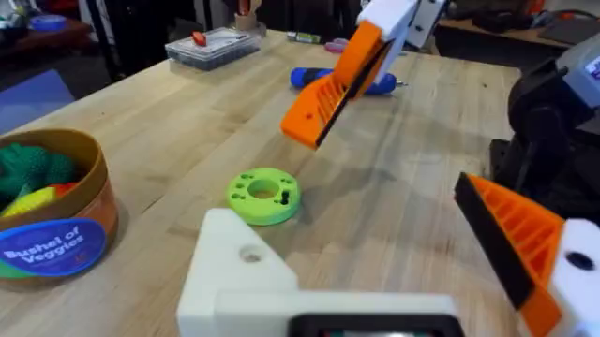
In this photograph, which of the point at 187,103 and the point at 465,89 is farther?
the point at 465,89

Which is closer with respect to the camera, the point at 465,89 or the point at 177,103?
the point at 177,103

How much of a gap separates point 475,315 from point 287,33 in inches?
34.82

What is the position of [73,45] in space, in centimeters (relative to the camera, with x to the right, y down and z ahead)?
(-214.5, -121.5, 327.0)

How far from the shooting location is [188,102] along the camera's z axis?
2.073 feet

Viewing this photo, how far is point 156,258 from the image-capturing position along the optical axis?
35.0 cm

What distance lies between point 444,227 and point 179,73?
2.011ft

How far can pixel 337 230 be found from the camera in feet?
1.28

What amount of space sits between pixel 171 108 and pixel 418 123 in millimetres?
440

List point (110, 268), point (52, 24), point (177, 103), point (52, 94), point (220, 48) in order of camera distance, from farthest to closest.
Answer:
point (52, 94)
point (52, 24)
point (220, 48)
point (177, 103)
point (110, 268)

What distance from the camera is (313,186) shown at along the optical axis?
451 mm

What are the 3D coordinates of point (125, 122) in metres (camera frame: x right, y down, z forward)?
(-0.287, -0.083, 0.569)

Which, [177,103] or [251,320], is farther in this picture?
[177,103]

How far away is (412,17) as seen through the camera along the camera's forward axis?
321 millimetres

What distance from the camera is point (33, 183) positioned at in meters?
0.33

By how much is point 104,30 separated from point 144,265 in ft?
9.10

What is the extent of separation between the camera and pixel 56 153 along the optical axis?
1.146 feet

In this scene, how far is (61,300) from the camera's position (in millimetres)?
311

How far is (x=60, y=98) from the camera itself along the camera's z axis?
1472mm

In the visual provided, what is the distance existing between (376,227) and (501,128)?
35.4 cm

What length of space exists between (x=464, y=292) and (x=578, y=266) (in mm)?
265

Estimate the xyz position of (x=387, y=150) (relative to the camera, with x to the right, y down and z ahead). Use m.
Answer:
(0.139, -0.034, 0.526)

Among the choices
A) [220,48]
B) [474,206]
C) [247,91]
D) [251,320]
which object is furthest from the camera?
[220,48]
